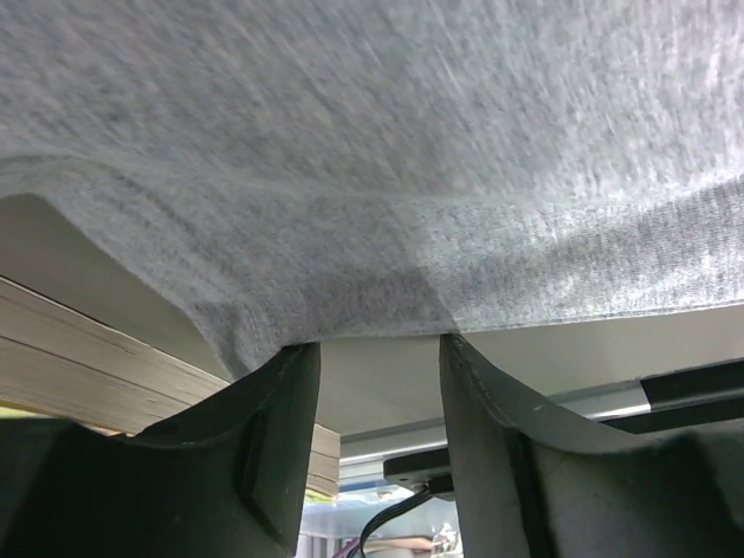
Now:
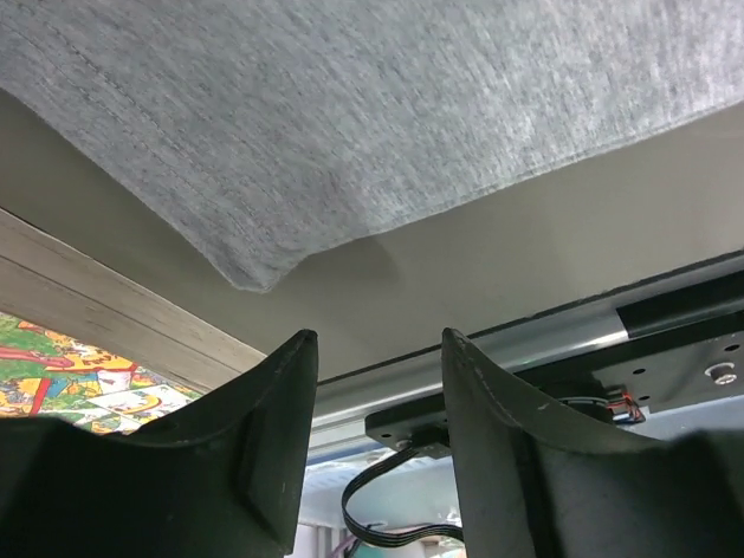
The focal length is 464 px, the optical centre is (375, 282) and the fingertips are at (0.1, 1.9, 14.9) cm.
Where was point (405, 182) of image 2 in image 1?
[432, 313]
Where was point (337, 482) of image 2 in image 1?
[343, 507]
